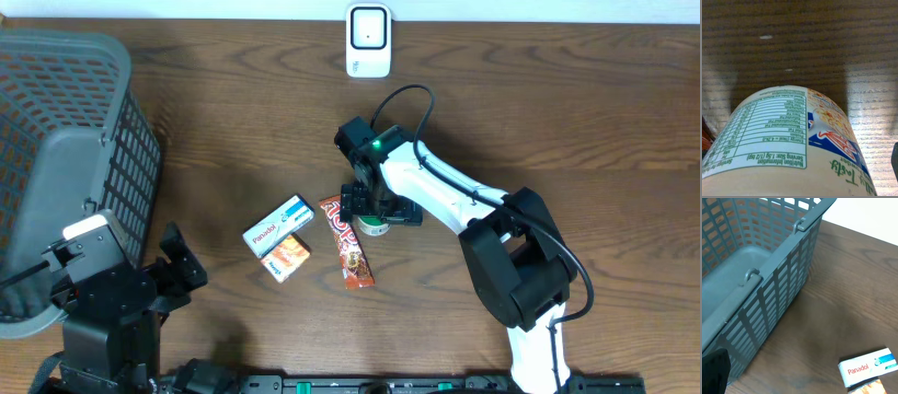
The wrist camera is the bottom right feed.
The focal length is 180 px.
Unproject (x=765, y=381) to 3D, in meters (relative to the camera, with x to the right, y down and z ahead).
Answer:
(-0.074, 0.183, 0.385)

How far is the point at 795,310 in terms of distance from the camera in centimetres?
47.7

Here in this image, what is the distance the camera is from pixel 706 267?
47.2cm

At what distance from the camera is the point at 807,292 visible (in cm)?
50.9

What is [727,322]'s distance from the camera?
0.523 feet

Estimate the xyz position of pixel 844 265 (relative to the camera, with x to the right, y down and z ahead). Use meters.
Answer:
(0.147, -0.100, 0.567)

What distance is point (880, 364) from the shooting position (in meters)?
0.375

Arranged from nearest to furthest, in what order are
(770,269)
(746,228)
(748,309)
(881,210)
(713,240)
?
1. (770,269)
2. (748,309)
3. (713,240)
4. (746,228)
5. (881,210)

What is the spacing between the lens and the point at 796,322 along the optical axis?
45.7 cm

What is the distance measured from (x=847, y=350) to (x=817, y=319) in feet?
0.359

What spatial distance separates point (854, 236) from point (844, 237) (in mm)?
42

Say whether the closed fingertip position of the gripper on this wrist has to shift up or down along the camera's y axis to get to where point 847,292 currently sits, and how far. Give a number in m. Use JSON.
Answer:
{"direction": "up", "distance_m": 0.044}

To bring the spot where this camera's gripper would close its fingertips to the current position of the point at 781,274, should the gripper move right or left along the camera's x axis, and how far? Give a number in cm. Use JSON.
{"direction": "left", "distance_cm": 3.4}

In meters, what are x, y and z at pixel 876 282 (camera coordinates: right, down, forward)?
(0.240, -0.042, 0.532)

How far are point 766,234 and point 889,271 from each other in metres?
0.400

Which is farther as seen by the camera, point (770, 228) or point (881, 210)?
point (881, 210)

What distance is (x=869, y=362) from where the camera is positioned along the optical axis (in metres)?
0.377

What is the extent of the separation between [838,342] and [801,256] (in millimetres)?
235

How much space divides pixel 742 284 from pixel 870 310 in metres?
0.399

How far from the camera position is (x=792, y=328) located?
1.473 feet

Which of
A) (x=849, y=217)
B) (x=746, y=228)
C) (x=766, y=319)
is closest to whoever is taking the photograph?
(x=766, y=319)

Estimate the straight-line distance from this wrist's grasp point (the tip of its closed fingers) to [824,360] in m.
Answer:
0.337

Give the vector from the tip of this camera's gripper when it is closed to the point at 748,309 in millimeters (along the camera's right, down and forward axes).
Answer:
(-70, -17, 130)

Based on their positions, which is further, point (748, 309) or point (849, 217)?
point (849, 217)

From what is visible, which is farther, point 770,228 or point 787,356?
point 770,228

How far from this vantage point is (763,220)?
463 mm

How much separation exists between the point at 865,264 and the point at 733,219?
0.413 metres
